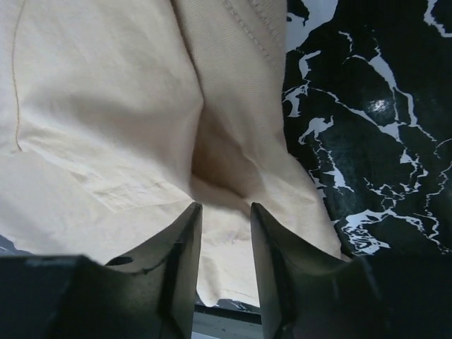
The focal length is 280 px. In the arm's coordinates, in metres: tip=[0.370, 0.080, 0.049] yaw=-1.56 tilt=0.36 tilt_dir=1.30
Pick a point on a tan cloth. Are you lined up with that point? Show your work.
Tan cloth: at (150, 99)
Spot straight below the gripper: (243, 169)
Error right in the picture: about -0.054 m
Error up in the picture: about 0.042 m
Picture right, in the arm's axes = (cos(yaw), sin(yaw)) = (cos(-1.56), sin(-1.56)) = (0.011, -1.000)
Picture up, in the arm's axes = (-sin(yaw), cos(yaw)) = (1.000, 0.011)
Move = error right * picture right + error up * picture up = -0.054 * (0.011, -1.000) + 0.042 * (1.000, 0.011) = (0.041, 0.054) m
New position = tip + move = (0.370, 0.080) + (0.041, 0.054) = (0.411, 0.134) m
Distance to move = sqrt(0.041^2 + 0.054^2) = 0.068 m
Lined up (within 0.02 m)? 0.068 >= 0.02, so no
